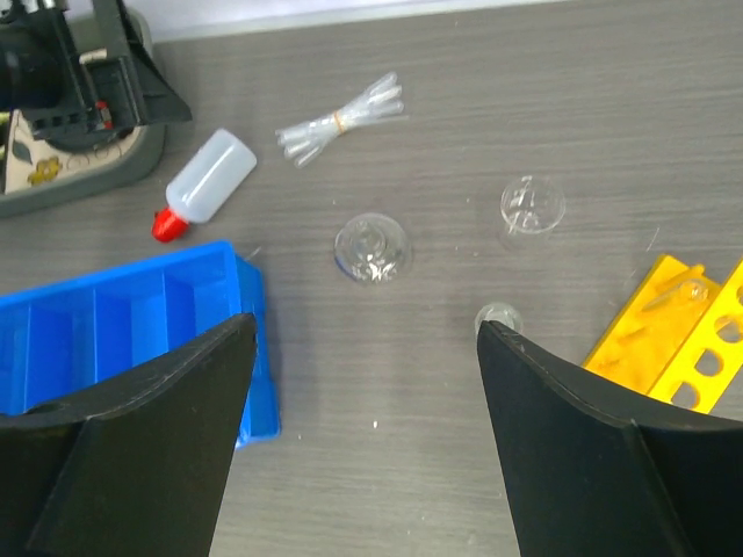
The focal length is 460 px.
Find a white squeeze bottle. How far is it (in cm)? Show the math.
Pixel: (223, 163)
Edge pixels: (158, 238), (241, 141)
Size in the image = √((241 − 158)² + (238 − 141)²) = 128 px
Real size ≈ 14.7 cm
Distance from the camera = focal length × real size / size in the image = 460 × 14.7 / 128 = 52.8 cm
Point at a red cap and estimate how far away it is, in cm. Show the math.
Pixel: (168, 226)
Edge pixels: (157, 240), (176, 215)
Size in the image = √((176 − 157)² + (240 − 215)²) = 31 px
Real size ≈ 3.7 cm
Distance from the camera = focal length × real size / size in the image = 460 × 3.7 / 31 = 54.9 cm
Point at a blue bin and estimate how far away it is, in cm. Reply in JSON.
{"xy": [73, 333], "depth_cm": 54.3}
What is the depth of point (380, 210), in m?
0.52
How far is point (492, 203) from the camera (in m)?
0.50
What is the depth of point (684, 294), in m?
0.36
